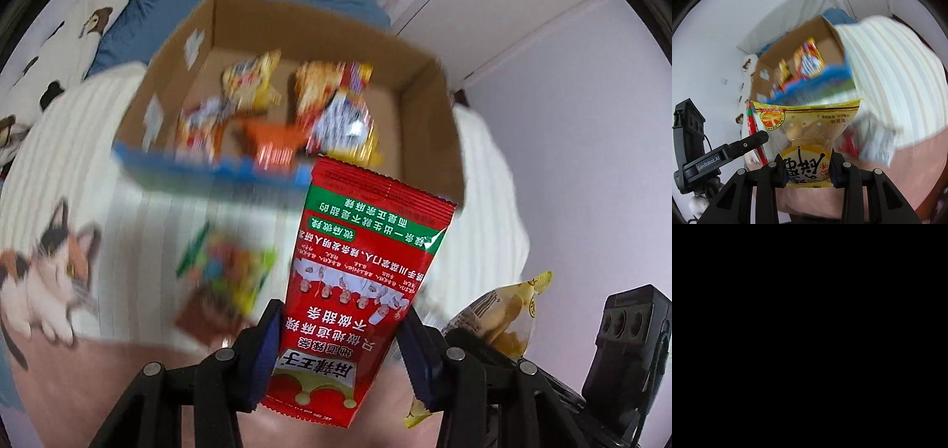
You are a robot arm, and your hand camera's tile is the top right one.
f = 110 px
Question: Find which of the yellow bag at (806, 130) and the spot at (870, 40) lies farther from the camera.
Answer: The more distant is the spot at (870, 40).

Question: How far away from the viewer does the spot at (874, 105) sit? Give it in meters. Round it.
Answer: Depth: 0.20 m.

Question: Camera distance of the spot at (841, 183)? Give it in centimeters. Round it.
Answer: It's about 6 cm away.

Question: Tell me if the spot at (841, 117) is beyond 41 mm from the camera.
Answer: yes

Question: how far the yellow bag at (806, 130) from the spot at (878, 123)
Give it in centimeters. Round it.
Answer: ~20 cm

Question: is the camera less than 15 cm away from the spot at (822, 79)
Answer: no

